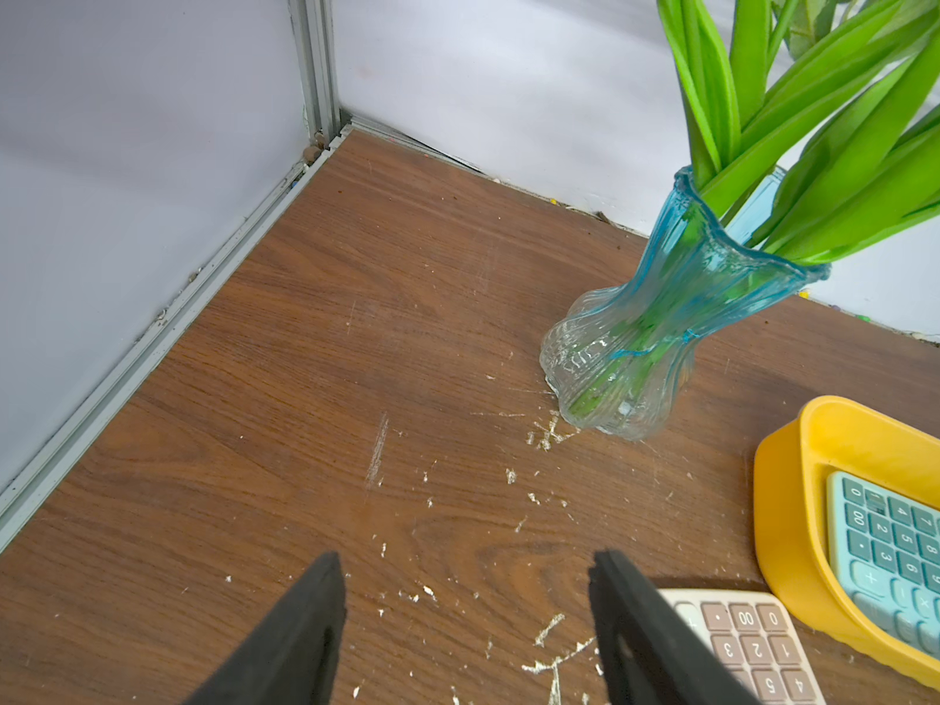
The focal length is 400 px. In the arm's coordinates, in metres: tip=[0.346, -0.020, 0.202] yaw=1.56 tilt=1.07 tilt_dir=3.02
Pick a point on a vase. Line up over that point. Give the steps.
Vase: at (618, 351)
Going straight down, the gripper lands at: (406, 608)
Error right in the picture ≈ 0.131 m
Error up in the picture ≈ 0.140 m
Picture right, in the arm's axes = (cos(yaw), sin(yaw)) = (cos(1.56), sin(1.56)) = (0.011, 1.000)
Picture up, in the arm's axes = (-sin(yaw), cos(yaw)) = (-1.000, 0.011)
Move = error right × picture right + error up × picture up = 0.131 × (0.011, 1.000) + 0.140 × (-1.000, 0.011) = (-0.139, 0.133) m
New position = tip + move = (0.346, -0.020) + (-0.139, 0.133) = (0.207, 0.113) m
Distance to move = √((-0.139)² + 0.133²) = 0.192 m
Lined up to begin with (within 0.02 m)? 0.192 ≥ 0.02, so no
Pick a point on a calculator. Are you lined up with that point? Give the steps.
Calculator: at (915, 559)
Going straight down, the gripper lands at: (406, 608)
Error right in the picture ≈ 0.384 m
Error up in the picture ≈ 0.027 m
Picture right, in the arm's axes = (cos(yaw), sin(yaw)) = (cos(1.56), sin(1.56)) = (0.011, 1.000)
Picture up, in the arm's axes = (-sin(yaw), cos(yaw)) = (-1.000, 0.011)
Move = error right × picture right + error up × picture up = 0.384 × (0.011, 1.000) + 0.027 × (-1.000, 0.011) = (-0.023, 0.384) m
New position = tip + move = (0.346, -0.020) + (-0.023, 0.384) = (0.323, 0.364) m
Distance to move = √((-0.023)² + 0.384²) = 0.385 m
Lined up (within 0.02 m)? 0.385 ≥ 0.02, so no
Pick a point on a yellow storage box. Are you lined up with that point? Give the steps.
Yellow storage box: at (841, 436)
Going straight down, the gripper lands at: (406, 608)
Error right in the picture ≈ 0.356 m
Error up in the picture ≈ 0.114 m
Picture right, in the arm's axes = (cos(yaw), sin(yaw)) = (cos(1.56), sin(1.56)) = (0.011, 1.000)
Picture up, in the arm's axes = (-sin(yaw), cos(yaw)) = (-1.000, 0.011)
Move = error right × picture right + error up × picture up = 0.356 × (0.011, 1.000) + 0.114 × (-1.000, 0.011) = (-0.110, 0.357) m
New position = tip + move = (0.346, -0.020) + (-0.110, 0.357) = (0.236, 0.337) m
Distance to move = √((-0.110)² + 0.357²) = 0.374 m
Lined up (within 0.02 m)? 0.374 ≥ 0.02, so no
